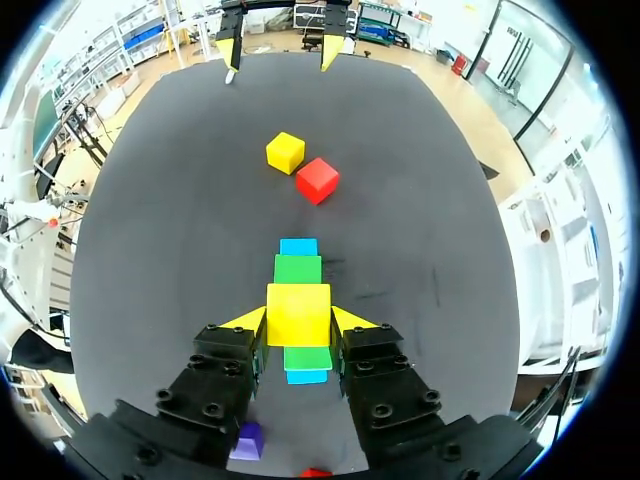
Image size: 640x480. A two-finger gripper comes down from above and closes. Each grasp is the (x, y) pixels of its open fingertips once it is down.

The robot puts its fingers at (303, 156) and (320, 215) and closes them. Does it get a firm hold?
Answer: No

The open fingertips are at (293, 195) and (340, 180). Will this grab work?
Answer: Yes

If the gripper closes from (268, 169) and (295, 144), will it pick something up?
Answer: Yes

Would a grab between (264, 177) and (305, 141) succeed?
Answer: Yes

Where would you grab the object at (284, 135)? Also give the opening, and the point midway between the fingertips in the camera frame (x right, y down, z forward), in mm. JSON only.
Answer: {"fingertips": [[261, 177], [302, 139]], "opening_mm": 74, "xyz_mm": [-26, -87, 229]}

